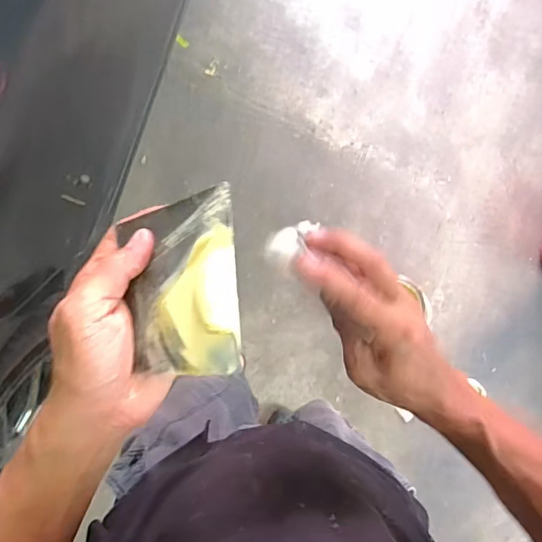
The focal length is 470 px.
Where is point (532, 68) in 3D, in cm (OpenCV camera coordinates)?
(87.4, -67.0, 148.9)

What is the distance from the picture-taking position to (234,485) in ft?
1.26

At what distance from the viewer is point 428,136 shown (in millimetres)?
1480

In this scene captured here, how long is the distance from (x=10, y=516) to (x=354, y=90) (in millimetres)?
1447

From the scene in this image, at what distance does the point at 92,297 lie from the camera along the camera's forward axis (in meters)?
0.30

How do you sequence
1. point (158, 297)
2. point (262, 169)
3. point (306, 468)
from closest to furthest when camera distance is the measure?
point (158, 297) < point (306, 468) < point (262, 169)

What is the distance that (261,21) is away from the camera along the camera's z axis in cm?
146.4

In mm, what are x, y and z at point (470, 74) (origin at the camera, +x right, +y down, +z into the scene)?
(659, -642, 1493)

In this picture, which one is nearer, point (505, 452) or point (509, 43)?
point (505, 452)

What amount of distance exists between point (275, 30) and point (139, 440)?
1.30 meters

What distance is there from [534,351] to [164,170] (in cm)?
127.6

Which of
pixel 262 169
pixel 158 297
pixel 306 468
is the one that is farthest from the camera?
pixel 262 169

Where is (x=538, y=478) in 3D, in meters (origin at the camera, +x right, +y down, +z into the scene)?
(0.205, 0.159, 0.329)

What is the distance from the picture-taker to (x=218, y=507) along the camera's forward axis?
368 mm

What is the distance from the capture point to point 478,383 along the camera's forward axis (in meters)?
1.39

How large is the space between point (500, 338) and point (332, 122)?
873 millimetres

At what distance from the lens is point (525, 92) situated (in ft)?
4.85

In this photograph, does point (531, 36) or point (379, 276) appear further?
point (531, 36)

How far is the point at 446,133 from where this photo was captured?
4.865ft

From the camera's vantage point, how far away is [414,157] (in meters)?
1.44

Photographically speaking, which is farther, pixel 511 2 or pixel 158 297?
pixel 511 2

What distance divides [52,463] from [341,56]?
1486 mm

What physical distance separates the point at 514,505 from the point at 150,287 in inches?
12.95
